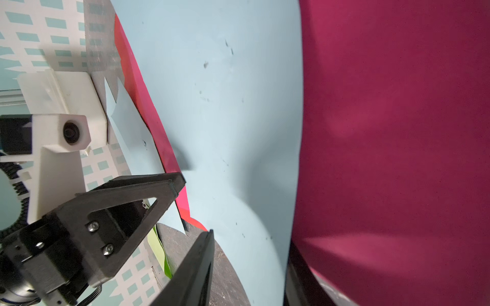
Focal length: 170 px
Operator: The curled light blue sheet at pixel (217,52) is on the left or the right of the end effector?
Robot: The curled light blue sheet at pixel (217,52)? left.
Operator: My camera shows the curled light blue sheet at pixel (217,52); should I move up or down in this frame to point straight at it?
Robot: Should be up.
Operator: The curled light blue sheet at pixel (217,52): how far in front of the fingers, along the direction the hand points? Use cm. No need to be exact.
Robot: 3 centimeters.
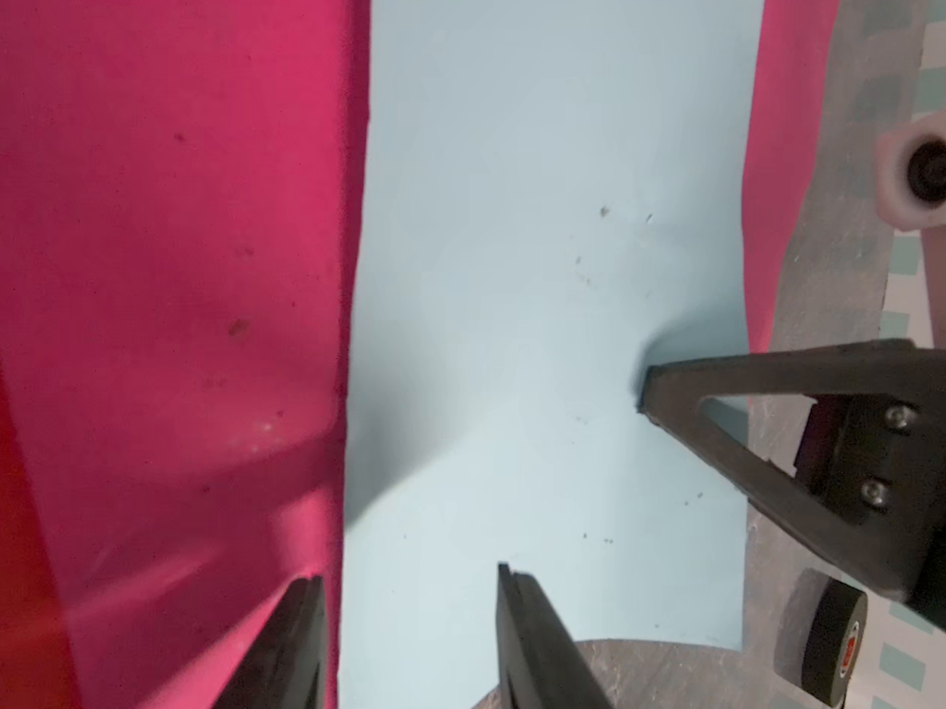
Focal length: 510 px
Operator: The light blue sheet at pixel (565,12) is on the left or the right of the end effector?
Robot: The light blue sheet at pixel (565,12)? right.
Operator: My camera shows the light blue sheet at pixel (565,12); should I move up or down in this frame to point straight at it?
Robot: Should be up.
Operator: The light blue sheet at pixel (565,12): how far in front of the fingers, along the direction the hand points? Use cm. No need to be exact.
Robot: 7 centimeters.
